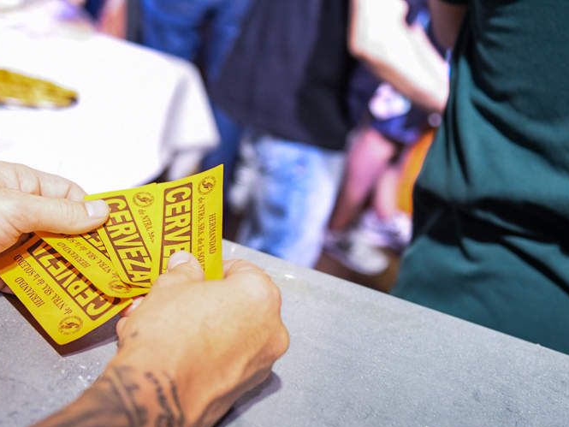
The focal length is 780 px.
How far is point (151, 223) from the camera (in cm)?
75.2
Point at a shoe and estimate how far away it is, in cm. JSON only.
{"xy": [355, 253], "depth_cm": 248.7}
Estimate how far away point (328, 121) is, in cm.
171.2
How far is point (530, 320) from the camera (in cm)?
90.5
